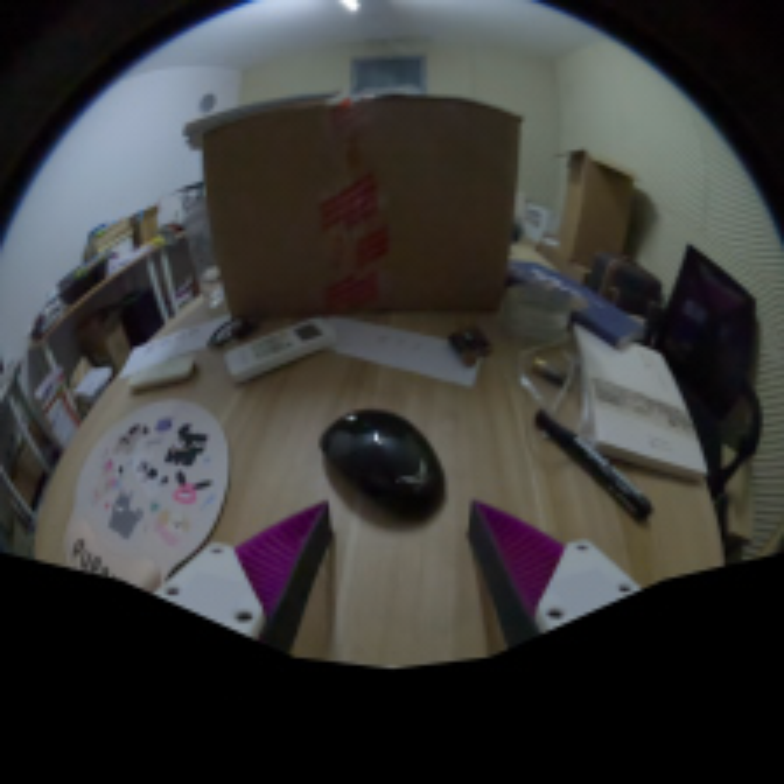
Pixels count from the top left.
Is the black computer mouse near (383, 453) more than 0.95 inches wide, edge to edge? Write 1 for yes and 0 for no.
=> 1
